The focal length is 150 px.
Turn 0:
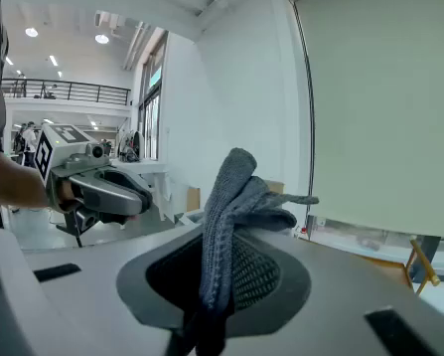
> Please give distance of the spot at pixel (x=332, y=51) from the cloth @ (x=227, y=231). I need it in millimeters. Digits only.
1343
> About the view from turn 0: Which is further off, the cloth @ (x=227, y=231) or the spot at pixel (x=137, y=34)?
spot at pixel (x=137, y=34)
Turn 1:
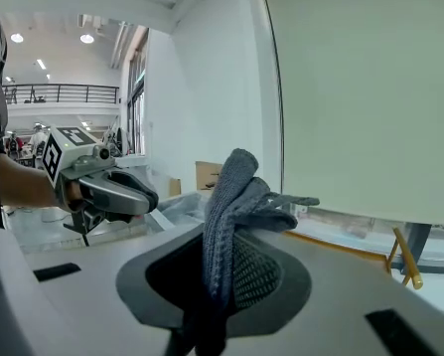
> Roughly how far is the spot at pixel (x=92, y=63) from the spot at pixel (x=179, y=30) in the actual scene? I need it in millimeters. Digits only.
6530
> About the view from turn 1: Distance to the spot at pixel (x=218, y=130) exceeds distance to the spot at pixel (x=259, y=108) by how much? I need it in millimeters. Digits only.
325
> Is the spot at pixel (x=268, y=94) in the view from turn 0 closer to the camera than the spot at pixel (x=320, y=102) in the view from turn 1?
no
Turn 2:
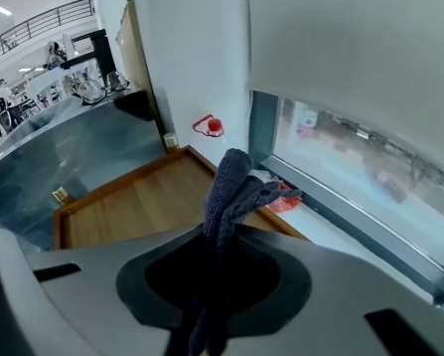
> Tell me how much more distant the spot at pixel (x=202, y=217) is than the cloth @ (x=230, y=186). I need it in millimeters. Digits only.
125
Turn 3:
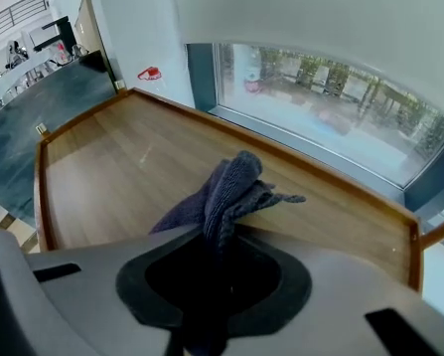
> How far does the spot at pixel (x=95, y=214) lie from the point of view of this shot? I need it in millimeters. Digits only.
152
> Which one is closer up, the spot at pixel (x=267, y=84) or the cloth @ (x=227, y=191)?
cloth @ (x=227, y=191)
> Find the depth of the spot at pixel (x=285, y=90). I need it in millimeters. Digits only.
523
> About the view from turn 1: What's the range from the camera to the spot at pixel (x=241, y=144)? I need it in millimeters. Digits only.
966
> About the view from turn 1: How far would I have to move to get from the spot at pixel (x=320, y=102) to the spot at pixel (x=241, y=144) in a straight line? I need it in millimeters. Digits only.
557
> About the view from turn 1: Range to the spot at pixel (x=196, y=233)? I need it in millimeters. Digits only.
92
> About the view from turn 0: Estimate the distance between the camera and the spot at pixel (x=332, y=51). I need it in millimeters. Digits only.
686
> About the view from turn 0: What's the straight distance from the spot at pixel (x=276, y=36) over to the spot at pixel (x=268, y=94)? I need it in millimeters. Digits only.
492
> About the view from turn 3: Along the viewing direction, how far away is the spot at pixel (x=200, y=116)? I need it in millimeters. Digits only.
244
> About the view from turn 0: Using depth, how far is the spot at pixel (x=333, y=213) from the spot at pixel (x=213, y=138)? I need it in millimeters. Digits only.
1240
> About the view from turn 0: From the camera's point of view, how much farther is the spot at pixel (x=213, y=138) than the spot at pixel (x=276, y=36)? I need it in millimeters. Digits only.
713
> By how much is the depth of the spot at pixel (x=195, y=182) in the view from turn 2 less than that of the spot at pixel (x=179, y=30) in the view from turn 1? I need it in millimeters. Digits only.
1057
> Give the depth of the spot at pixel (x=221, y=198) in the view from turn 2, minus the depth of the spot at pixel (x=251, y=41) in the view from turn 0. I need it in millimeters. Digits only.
-868
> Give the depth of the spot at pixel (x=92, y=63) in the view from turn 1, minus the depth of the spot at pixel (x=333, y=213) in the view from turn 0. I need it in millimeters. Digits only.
3099
